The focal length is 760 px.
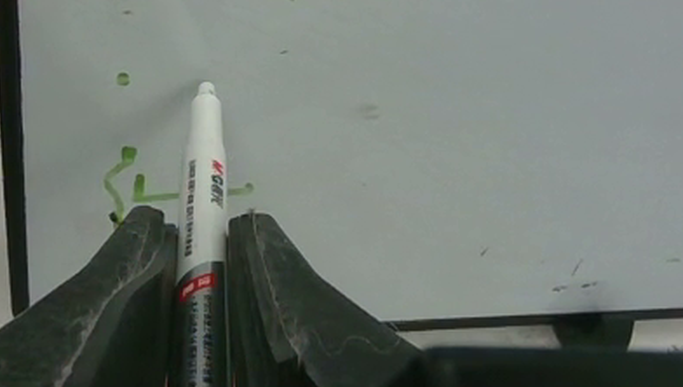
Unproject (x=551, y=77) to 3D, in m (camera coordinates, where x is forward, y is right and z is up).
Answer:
(0.230, 0.060, 0.034)

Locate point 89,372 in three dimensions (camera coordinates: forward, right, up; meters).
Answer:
(0.068, -0.023, -0.017)

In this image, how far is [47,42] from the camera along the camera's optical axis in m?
0.179

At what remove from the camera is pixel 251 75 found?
204 millimetres

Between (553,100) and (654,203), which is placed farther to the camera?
(654,203)

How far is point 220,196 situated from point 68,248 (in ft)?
0.325

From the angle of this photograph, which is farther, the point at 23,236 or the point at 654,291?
the point at 654,291

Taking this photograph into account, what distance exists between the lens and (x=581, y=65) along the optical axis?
22.8 centimetres

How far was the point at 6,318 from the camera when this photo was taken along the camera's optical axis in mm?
272

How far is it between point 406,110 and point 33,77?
107mm

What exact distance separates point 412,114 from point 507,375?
0.198m

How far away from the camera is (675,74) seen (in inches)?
9.38

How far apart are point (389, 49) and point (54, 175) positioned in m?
0.102

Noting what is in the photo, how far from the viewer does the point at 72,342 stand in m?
0.078

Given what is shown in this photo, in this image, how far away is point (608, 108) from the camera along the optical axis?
244mm

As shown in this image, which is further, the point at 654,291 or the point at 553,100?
the point at 654,291

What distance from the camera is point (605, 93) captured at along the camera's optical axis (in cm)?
23.8

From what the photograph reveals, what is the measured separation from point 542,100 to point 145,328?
0.173 metres

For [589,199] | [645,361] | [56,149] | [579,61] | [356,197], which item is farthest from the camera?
[589,199]

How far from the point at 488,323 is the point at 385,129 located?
0.115m

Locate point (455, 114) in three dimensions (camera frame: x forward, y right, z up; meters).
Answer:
(0.233, 0.033, 0.024)

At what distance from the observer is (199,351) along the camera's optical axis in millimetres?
115

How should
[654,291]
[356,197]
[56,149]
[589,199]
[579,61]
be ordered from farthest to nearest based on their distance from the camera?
[654,291] → [589,199] → [356,197] → [579,61] → [56,149]
